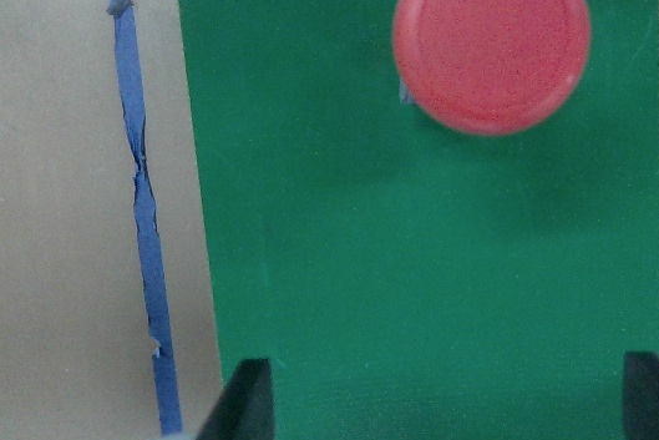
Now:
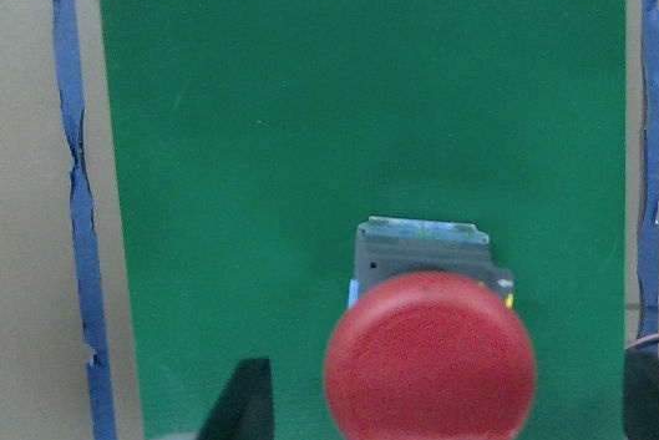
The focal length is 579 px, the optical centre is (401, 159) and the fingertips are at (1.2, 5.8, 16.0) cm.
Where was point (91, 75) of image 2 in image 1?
[152, 87]
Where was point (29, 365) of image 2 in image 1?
[98, 358]
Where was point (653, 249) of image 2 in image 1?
out of view
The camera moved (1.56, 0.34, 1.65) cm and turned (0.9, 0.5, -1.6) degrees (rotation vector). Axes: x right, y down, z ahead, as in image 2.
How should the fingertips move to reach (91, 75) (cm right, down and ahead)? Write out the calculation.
Match in image 1: (152, 87)
Lens distortion: small
Corrected for the turn = (152, 87) rotated by (-0.9, -0.5, 1.6) degrees = (148, 89)
Parallax in x = 148 - 91 = 57 px
Pixels from centre = 148 - 401 = -253 px
Depth = (focal length · move right - pixels from centre · move ahead) / parallax = (579 · 1.56 - (-253) · 1.65) / 57 = (903.24 - (-417.45)) / 57 = 1320.69 / 57 = 23.2 cm
Right of the camera = (x - centre x) · depth / focal length = (91 - 401) · 23.2 / 579 = -12.4 cm
Down from the camera = (y - centre y) · depth / focal length = (75 - 159) · 23.2 / 579 = -3.4 cm
Offset = (right, down, depth) - fingertips = (-12.4, -3.4, 23.2) - (1.2, 5.8, 16.0) = (-13.6, -9.2, 7.2) cm
Is that point where the fingertips would close? no
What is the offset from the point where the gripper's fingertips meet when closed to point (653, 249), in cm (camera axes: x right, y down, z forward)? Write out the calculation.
Match in image 1: out of view, so can't triangulate
Depth by eye ≈ 24.7 cm
Right of the camera = (x - centre x) · depth / focal length = (653 - 401) · 24.7 / 579 = 10.8 cm
Down from the camera = (y - centre y) · depth / focal length = (249 - 159) · 24.7 / 579 = 3.8 cm
Offset = (right, down, depth) - fingertips = (10.8, 3.8, 24.7) - (1.2, 5.8, 16.0) = (9.6, -2.0, 8.7) cm
Is that point where the fingertips would close? no
